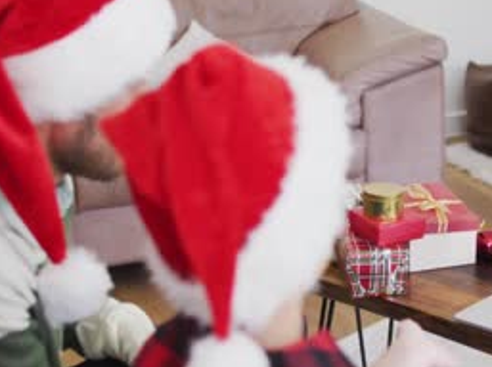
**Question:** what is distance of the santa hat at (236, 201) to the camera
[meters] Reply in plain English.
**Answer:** The range from the camera to the santa hat at (236, 201) is 1.94 meters.

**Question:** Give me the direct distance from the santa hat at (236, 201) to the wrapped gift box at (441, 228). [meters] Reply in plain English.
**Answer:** The direct distance between the santa hat at (236, 201) and the wrapped gift box at (441, 228) works out to 1.06 meters.

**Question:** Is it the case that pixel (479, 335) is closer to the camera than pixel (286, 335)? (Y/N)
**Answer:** N

